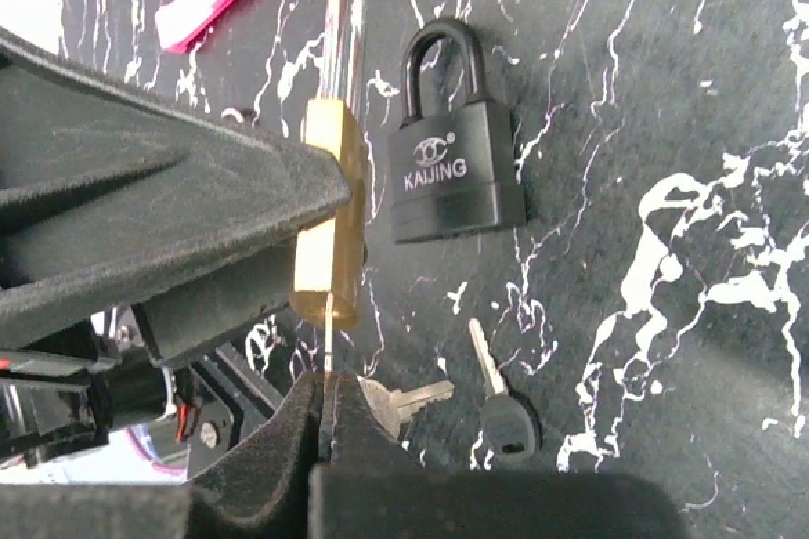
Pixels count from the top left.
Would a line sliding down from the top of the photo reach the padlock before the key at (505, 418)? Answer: yes
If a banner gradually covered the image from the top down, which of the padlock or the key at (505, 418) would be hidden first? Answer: the padlock
